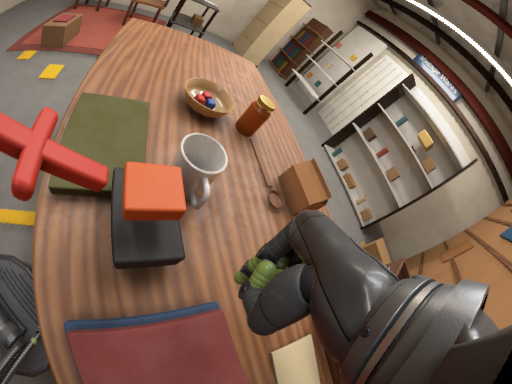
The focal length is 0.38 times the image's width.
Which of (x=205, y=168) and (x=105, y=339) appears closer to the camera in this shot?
(x=105, y=339)

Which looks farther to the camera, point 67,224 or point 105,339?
point 67,224

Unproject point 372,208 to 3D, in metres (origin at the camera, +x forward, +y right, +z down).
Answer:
(3.079, 2.075, 0.294)

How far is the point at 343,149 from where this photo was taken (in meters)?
3.57

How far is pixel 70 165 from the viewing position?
110mm

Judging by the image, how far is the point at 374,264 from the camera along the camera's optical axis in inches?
2.83

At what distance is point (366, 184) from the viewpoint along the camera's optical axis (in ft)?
10.47

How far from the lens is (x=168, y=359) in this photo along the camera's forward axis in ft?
0.53

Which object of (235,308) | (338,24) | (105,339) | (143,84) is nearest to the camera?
(105,339)

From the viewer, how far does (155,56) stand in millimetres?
535

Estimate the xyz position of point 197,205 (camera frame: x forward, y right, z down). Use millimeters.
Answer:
(326, -100, 23)

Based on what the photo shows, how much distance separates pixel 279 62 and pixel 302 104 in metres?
1.53

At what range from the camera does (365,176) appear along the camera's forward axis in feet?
10.53

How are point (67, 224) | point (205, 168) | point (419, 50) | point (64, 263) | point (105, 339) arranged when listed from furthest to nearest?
point (419, 50) > point (205, 168) > point (67, 224) > point (64, 263) > point (105, 339)

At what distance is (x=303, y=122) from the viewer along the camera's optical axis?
360.6cm

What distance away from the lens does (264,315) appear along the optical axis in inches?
3.74

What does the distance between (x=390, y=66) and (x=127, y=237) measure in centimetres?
545.9

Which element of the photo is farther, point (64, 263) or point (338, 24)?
point (338, 24)

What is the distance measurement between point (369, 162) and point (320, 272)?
373.1 centimetres

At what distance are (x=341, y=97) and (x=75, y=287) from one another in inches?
216.24

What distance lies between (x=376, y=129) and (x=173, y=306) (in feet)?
12.69

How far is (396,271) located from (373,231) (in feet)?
11.52

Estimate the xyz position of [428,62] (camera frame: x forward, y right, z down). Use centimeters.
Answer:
(248.9, 386.8, -290.4)
